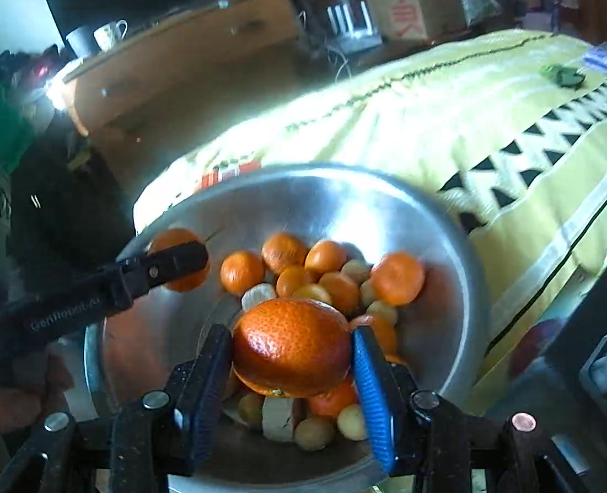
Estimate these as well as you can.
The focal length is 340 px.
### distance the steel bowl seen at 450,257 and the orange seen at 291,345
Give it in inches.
6.2 in

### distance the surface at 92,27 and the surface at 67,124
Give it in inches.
14.9 in

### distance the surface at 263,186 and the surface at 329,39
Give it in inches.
50.4 in

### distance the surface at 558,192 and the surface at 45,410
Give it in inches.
19.7 in

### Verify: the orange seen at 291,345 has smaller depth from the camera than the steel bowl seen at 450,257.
Yes

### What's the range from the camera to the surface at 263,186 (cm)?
31.9 cm

